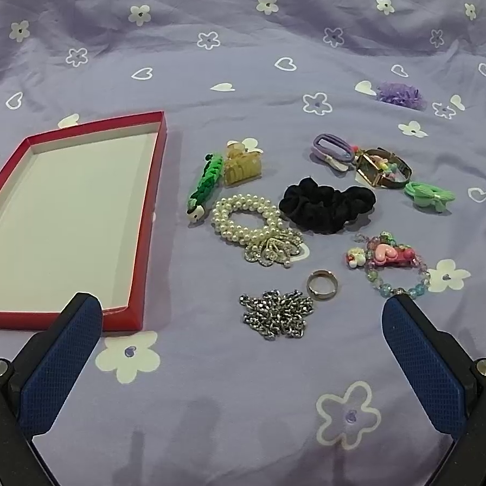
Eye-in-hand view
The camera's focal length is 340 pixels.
Seen from the wrist camera, is moving the green bow toward the black scrunchie a move to the right or to the left? Answer: Left.
To bring the black scrunchie to the green clip, should the robot move it toward the left or the right side of the image? Answer: Left.
From the camera's view, does the watch sit to the right or to the left of the green clip? Answer: Right.
